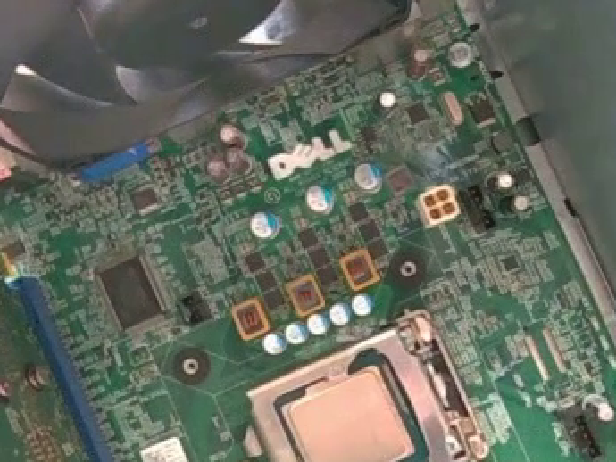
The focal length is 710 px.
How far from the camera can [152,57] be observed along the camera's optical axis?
137 millimetres

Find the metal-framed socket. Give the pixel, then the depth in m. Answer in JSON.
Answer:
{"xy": [438, 377], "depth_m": 0.215}

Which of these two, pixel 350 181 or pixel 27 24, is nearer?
pixel 27 24

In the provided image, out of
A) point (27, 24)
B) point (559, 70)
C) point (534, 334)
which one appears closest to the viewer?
point (27, 24)

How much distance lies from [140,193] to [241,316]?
0.169 feet

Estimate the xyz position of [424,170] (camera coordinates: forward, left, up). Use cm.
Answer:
(22.6, -3.7, 1.9)

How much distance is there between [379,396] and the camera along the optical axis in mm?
214

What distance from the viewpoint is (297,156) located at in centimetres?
22.8

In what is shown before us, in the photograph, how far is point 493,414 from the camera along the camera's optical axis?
0.218 m

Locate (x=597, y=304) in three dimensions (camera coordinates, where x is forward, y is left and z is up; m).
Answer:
(0.221, -0.092, -0.023)

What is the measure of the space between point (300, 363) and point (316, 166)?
63mm

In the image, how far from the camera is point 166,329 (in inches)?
8.84

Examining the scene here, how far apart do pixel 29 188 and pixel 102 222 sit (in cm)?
2.6

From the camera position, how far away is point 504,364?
220mm

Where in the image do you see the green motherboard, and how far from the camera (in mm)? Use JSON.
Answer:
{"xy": [506, 268], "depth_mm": 222}

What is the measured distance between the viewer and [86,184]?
23.0cm

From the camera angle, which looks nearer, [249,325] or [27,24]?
[27,24]

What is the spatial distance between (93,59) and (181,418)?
11.9 cm

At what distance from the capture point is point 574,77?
194mm
